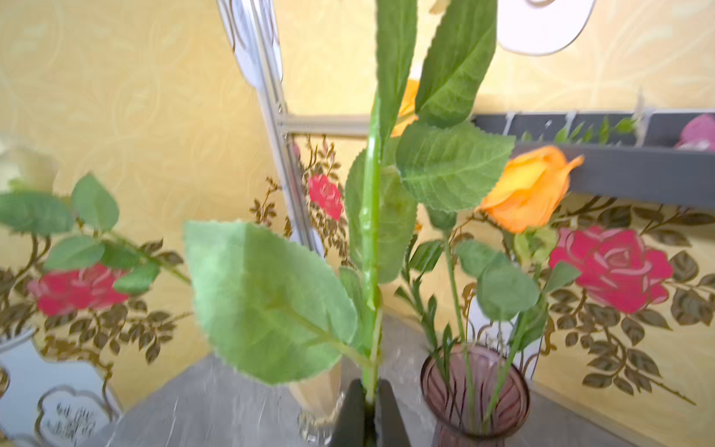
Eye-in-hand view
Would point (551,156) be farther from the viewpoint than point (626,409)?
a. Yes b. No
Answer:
b
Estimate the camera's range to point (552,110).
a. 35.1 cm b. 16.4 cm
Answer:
a
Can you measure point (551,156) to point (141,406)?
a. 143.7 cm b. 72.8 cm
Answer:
b
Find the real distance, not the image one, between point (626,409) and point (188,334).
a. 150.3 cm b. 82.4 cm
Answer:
b
